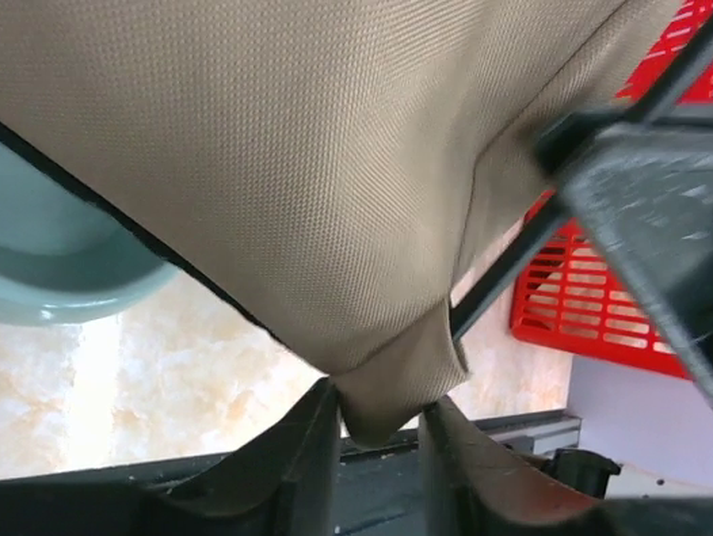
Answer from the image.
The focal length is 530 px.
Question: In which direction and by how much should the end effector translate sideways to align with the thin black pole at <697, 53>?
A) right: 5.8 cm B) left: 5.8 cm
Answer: A) right: 5.8 cm

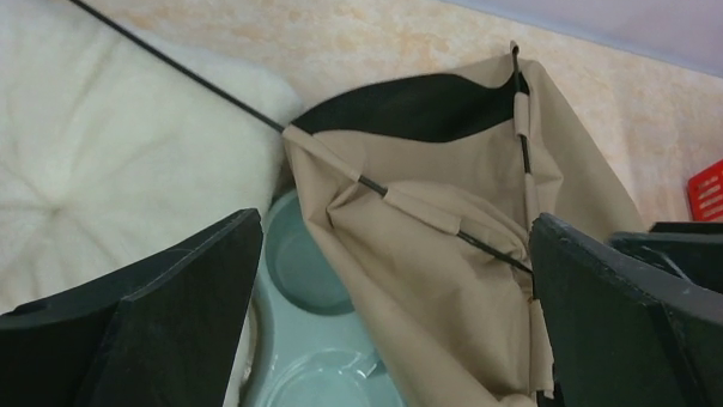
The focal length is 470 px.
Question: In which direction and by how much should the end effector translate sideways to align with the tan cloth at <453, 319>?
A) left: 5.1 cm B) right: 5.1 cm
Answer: B) right: 5.1 cm

